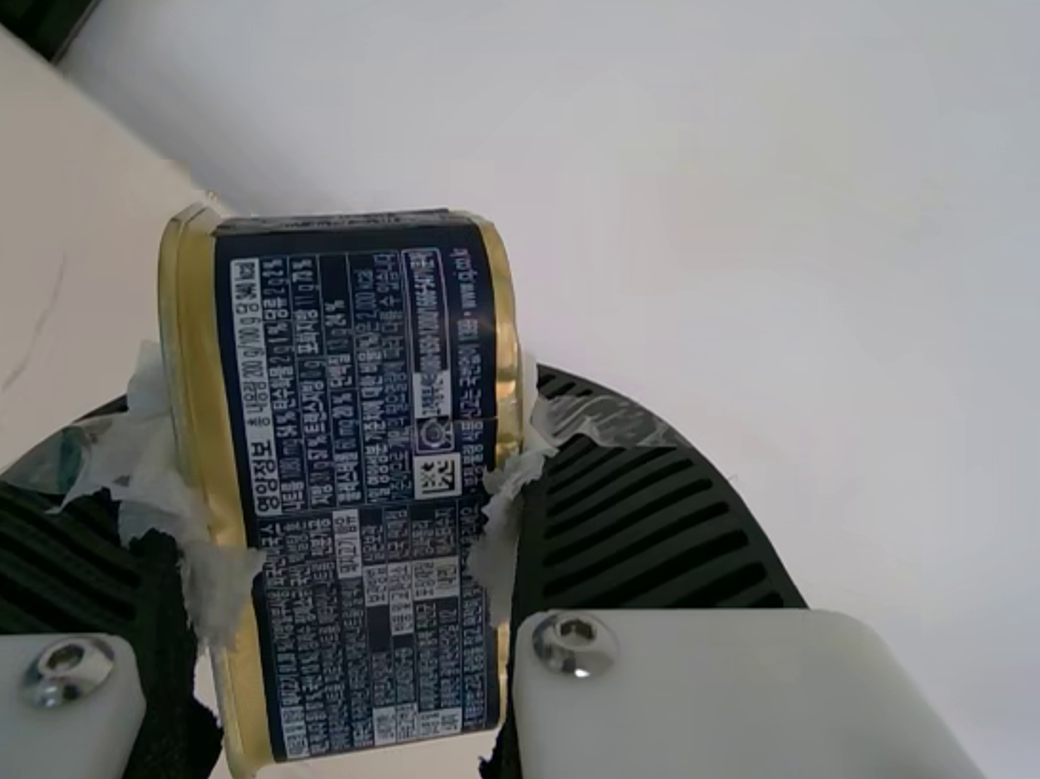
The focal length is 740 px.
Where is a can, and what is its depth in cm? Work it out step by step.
Position in the image: (343, 354)
Edges: (205, 496), (517, 448)
Span in the image = sqrt((517 - 205)**2 + (496 - 448)**2) = 316 px
Real span ~ 4.4 cm
Distance = focal length * real span / span in the image = 740 * 4.4 / 316 = 10.3 cm
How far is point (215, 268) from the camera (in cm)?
9.7
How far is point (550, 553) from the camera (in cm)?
8.8
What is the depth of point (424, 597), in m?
0.11
